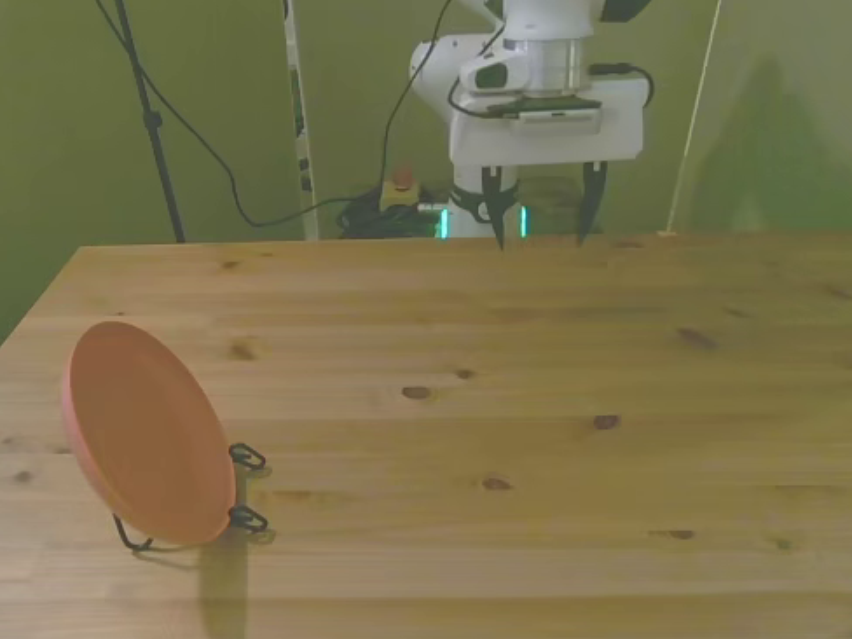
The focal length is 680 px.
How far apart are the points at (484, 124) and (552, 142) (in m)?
0.07
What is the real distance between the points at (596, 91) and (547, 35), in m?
0.08
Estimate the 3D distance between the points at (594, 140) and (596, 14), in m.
0.14
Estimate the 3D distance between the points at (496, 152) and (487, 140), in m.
0.02
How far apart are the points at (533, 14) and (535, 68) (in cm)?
4.8
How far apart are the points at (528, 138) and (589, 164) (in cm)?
7.3
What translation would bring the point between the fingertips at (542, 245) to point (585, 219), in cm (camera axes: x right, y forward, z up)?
4.1, -2.8, 2.6
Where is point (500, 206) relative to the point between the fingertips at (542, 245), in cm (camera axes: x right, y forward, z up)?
-5.2, -2.9, 4.0
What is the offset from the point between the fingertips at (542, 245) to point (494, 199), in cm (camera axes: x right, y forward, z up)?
-5.8, -3.2, 4.7
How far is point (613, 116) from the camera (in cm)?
68.2
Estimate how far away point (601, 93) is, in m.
0.67
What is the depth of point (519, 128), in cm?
69.0
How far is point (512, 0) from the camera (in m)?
0.63
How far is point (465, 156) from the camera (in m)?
0.70
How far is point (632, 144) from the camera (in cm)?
69.0
